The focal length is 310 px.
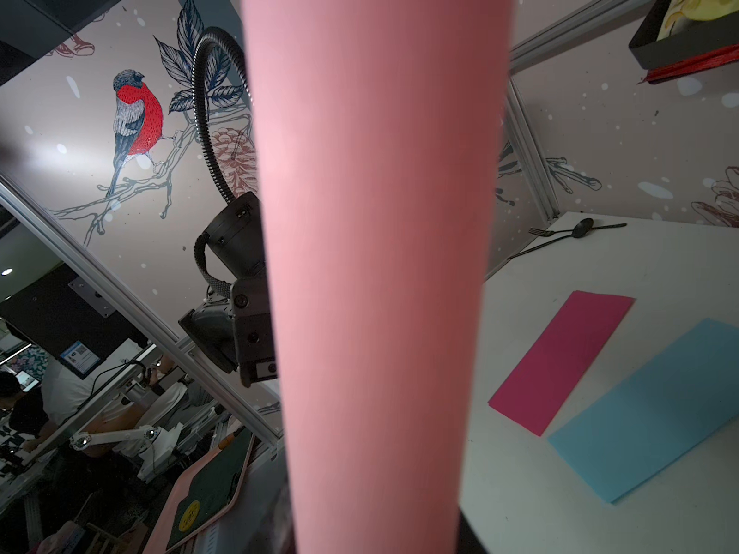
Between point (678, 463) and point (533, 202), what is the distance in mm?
704

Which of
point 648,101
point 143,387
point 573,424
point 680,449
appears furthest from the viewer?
point 143,387

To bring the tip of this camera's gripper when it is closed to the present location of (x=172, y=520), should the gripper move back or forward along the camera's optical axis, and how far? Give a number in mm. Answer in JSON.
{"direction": "back", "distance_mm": 23}

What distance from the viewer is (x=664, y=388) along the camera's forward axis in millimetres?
457

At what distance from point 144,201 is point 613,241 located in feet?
3.426

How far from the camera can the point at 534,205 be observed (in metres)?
0.951

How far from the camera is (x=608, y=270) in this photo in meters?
0.665

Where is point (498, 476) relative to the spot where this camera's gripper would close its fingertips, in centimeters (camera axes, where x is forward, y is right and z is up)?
(40.0, 19.7, -23.8)

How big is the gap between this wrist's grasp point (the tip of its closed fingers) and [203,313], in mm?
443

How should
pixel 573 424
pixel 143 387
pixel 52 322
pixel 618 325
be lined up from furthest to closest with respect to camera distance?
pixel 143 387, pixel 52 322, pixel 618 325, pixel 573 424

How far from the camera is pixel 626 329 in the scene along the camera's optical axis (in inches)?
21.66

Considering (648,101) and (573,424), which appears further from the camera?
(648,101)

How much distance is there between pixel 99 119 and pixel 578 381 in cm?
101.5

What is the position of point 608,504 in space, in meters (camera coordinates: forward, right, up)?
(0.401, 0.295, -0.263)

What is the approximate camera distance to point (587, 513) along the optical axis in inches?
15.94

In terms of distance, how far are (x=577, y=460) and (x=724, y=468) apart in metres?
0.141

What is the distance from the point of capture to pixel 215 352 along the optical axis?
470 millimetres

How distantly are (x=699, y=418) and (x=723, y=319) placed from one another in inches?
6.43

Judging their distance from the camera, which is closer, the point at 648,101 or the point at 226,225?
the point at 226,225

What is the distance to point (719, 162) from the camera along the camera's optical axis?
0.572m

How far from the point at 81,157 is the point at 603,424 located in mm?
1042

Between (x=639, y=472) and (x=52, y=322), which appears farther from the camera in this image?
(x=52, y=322)

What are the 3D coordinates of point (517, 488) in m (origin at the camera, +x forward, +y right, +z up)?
(0.467, 0.216, -0.288)

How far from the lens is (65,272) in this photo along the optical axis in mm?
739

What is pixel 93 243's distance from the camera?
657 millimetres

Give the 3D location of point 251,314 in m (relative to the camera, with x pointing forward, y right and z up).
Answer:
(0.180, -0.069, -0.020)

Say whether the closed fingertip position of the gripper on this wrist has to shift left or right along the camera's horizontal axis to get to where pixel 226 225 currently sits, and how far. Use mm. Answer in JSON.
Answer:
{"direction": "left", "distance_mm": 116}
